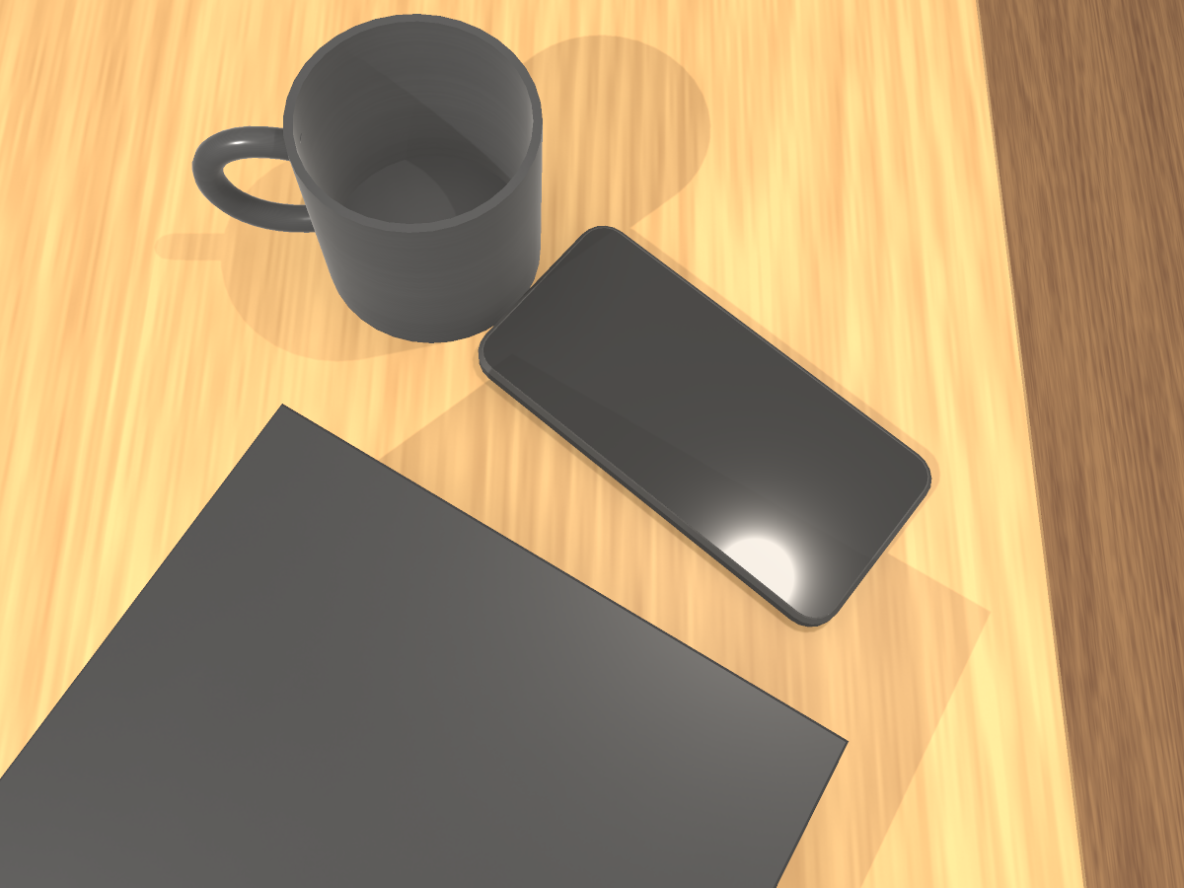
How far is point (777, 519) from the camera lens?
1.282 ft

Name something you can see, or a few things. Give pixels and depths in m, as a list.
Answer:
- mug (406, 160): 0.436 m

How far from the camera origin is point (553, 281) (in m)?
0.417

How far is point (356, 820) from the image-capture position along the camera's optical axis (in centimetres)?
27.8

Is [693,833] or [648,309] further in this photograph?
[648,309]

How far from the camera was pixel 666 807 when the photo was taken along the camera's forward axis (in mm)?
283

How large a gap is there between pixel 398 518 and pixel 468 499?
0.093 meters

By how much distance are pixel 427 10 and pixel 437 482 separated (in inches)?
8.05

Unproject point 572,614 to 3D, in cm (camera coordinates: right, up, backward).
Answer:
(-0.5, -4.5, -29.8)

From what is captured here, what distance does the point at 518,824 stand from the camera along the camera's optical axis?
0.917ft

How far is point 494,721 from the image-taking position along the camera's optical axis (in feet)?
0.943

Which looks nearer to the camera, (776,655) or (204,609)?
(204,609)

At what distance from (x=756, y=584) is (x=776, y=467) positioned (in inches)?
1.69

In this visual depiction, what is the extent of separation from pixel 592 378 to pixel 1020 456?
6.28 inches

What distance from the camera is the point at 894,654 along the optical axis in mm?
386

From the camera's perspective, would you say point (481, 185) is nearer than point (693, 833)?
No

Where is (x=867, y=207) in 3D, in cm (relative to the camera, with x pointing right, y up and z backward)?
(10.9, 9.3, -44.4)

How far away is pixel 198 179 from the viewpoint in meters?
0.375
